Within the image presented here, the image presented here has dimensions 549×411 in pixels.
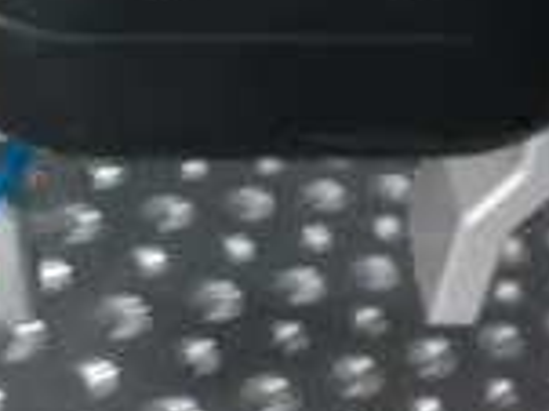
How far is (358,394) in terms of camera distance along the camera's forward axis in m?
0.190

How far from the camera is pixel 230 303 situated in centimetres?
19.0

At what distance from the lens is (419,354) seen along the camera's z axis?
0.206 metres

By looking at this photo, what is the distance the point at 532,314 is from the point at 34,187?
0.106 m

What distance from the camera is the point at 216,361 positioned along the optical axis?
17.9 centimetres

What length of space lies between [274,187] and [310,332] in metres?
0.036

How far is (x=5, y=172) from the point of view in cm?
14.1

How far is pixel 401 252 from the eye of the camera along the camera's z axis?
224 mm

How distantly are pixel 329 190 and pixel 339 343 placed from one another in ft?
0.131

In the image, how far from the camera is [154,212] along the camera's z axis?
0.197 m

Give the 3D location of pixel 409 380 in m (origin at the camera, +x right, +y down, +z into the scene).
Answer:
(0.024, 0.031, 0.200)

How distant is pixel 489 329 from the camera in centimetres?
22.1

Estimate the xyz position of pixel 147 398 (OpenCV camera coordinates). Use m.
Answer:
(-0.019, 0.030, 0.167)

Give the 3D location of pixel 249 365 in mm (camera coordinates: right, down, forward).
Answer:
(-4, 26, 183)

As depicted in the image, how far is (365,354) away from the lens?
0.198 metres
